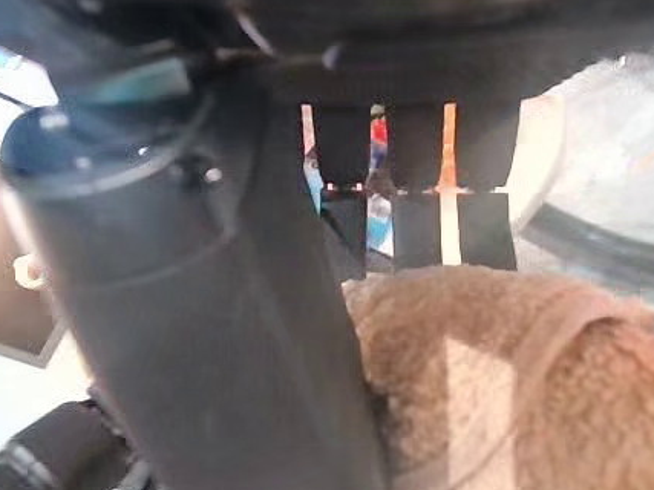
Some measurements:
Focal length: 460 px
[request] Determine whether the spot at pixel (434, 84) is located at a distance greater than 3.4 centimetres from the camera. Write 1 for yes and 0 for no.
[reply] 1
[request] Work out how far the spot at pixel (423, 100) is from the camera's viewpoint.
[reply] 7 centimetres
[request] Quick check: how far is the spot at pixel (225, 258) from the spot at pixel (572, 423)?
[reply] 5 centimetres
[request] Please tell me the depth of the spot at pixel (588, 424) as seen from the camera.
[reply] 6 centimetres
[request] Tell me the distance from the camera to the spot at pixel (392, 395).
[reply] 7 centimetres
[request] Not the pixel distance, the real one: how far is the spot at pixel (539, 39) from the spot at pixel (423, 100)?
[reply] 2 centimetres
